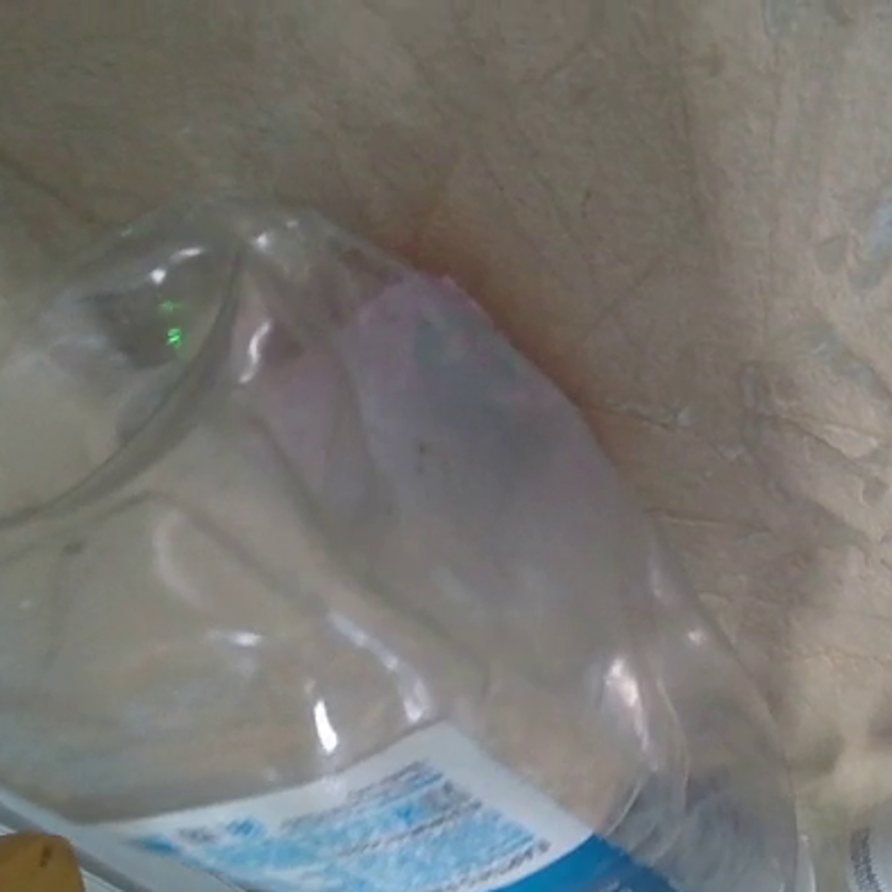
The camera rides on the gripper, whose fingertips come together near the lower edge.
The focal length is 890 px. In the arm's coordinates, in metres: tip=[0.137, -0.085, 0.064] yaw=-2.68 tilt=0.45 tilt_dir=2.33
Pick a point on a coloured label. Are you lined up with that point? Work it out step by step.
Coloured label: pixel (427, 845)
Spot straight below the gripper: (513, 861)
Gap right in the image ≈ -0.009 m
Gap up in the image ≈ 0.019 m
Image right, in the arm's axes = (cos(yaw), sin(yaw)) = (cos(-2.68), sin(-2.68)) = (-0.895, -0.445)
Image up, in the arm's axes = (-sin(yaw), cos(yaw)) = (0.445, -0.895)
Move = gap right * image right + gap up * image up = -0.009 * (-0.895, -0.445) + 0.019 * (0.445, -0.895) = (0.017, -0.013) m
Goal = tip + move = (0.137, -0.085) + (0.017, -0.013) = (0.154, -0.098) m
Length of the move = sqrt(0.017^2 + (-0.013)^2) = 0.021 m
Lined up (within 0.02 m)? 0.021 >= 0.02, so no
